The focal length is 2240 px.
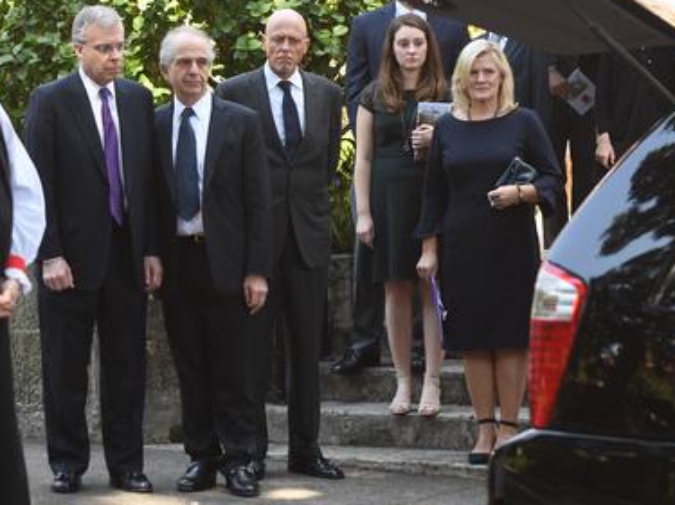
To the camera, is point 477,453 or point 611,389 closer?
point 611,389

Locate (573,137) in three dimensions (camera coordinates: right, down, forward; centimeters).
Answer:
(116, -57, 1099)

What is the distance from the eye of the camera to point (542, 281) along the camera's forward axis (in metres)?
5.70

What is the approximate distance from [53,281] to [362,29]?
7.53 feet

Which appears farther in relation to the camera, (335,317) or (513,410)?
(335,317)

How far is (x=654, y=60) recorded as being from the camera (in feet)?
33.0

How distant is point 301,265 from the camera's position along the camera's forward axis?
9813 mm

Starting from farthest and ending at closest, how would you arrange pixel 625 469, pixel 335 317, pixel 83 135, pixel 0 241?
pixel 335 317
pixel 83 135
pixel 0 241
pixel 625 469

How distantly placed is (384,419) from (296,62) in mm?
1699

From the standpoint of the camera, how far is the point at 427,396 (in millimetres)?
10135

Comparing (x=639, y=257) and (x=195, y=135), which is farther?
(x=195, y=135)

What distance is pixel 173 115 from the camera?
958cm

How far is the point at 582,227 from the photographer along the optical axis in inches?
224

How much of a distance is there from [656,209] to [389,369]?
5328 mm

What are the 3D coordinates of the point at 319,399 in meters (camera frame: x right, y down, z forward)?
(-0.08, 0.66, 9.99)

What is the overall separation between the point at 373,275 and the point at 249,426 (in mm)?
1102

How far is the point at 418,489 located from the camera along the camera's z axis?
9.30 metres

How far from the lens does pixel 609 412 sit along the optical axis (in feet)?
17.9

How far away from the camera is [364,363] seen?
35.6ft

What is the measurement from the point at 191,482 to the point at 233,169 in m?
1.32

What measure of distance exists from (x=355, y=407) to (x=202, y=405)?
1.22 m

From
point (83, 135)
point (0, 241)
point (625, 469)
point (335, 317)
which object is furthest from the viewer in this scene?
point (335, 317)

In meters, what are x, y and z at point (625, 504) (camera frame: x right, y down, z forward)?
(0.69, 0.60, 5.37)
